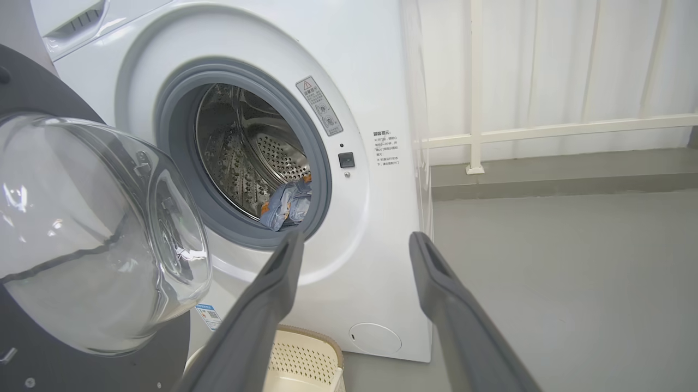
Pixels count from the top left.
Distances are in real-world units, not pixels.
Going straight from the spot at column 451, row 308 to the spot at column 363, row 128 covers thirty-one centimetres.
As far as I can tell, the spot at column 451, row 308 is seven centimetres from the camera.
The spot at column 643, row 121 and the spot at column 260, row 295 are one hundred fifty centimetres apart.
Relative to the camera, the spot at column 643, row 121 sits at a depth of ninety-five centimetres.
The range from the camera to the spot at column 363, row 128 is thirty-four centimetres.
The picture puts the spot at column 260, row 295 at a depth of eight centimetres.
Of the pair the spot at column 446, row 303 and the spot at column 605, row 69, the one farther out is the spot at column 605, row 69.
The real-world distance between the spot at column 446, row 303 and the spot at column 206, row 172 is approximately sixty-two centimetres.
